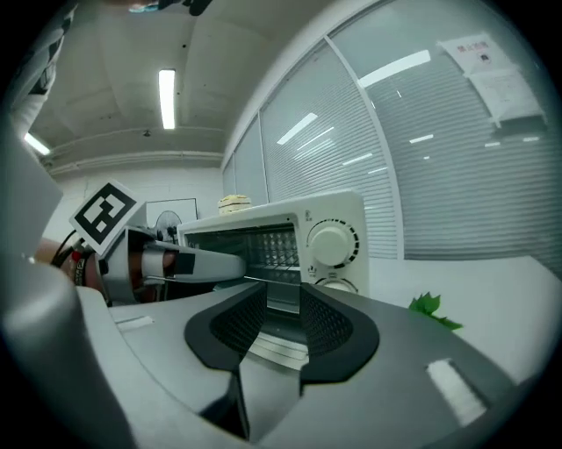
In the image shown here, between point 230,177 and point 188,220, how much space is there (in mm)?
1398

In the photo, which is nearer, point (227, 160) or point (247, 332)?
point (247, 332)

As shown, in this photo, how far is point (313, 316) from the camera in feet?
0.284

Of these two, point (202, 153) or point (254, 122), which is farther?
point (202, 153)

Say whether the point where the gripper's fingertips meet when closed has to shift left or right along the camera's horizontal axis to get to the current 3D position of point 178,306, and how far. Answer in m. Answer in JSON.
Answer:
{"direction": "left", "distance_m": 0.051}

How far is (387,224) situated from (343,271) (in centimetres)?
56.0

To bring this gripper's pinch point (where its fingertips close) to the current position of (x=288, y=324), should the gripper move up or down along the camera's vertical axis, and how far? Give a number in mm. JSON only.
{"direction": "down", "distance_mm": 161}

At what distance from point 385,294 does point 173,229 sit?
3.254m

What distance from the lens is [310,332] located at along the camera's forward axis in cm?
8.7

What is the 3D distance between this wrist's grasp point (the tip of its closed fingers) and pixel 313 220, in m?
0.075

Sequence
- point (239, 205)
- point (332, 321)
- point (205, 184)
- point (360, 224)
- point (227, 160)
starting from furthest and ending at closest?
point (205, 184) > point (227, 160) > point (239, 205) > point (360, 224) > point (332, 321)

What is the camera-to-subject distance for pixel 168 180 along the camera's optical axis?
100.06 inches

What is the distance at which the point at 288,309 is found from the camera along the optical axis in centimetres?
20.4

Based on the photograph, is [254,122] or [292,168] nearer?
[292,168]

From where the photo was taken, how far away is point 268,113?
1203mm

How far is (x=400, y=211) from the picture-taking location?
451 mm

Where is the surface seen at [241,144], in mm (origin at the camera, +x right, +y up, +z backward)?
(-649, 1229, -1899)

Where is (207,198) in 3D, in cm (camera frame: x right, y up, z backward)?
(-178.2, 53.9, -293.0)

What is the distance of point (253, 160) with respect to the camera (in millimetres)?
1559

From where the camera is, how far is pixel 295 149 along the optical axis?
0.940 m

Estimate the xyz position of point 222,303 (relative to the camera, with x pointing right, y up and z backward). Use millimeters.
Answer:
(-35, -49, -67)

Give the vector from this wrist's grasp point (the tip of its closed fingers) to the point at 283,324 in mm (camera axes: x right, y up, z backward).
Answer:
(10, -164, -131)

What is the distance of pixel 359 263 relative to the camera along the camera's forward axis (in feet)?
0.390

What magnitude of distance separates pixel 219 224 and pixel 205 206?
10.423 ft

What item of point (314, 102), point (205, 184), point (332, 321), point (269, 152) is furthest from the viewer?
point (205, 184)

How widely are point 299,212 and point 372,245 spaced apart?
0.613 m

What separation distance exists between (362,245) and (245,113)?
93.28 inches
